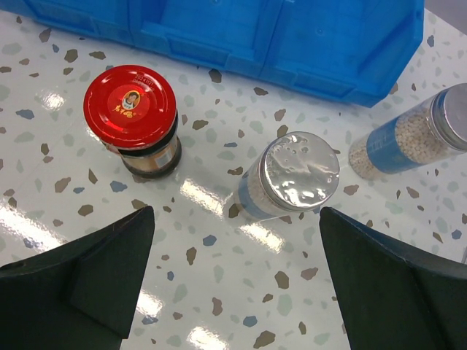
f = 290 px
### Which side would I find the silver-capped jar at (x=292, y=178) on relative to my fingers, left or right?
right

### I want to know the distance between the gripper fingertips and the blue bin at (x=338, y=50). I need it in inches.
roughly 14.0 inches

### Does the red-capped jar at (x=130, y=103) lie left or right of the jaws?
left

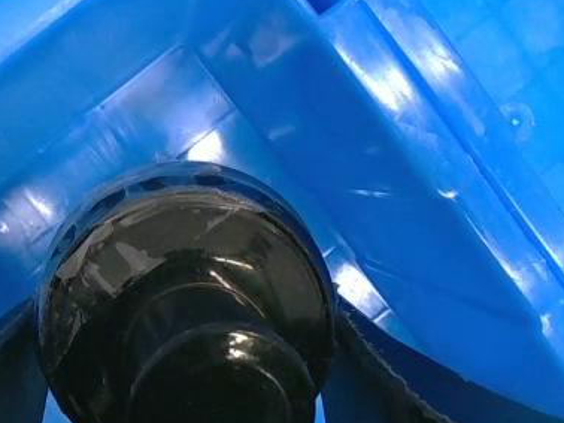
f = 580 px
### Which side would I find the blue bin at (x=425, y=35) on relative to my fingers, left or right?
right

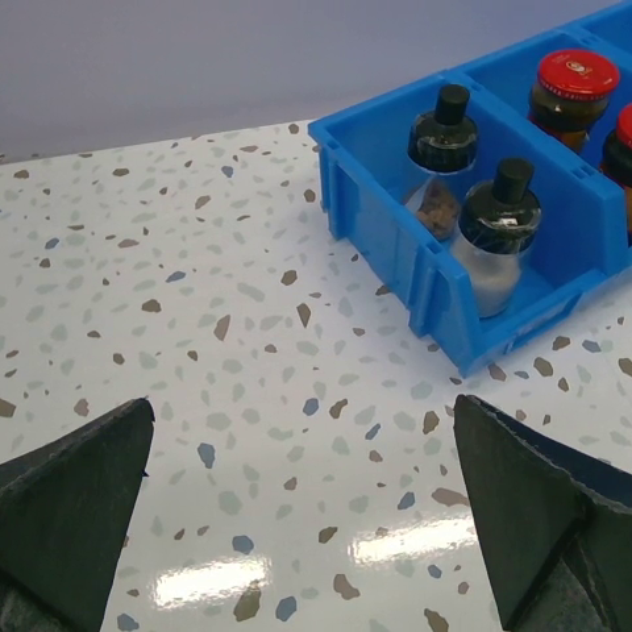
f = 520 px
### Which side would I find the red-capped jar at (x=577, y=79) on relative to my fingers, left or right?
right

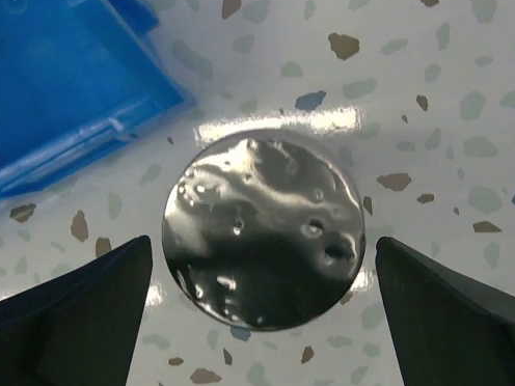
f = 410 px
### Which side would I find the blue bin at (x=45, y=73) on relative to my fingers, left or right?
left

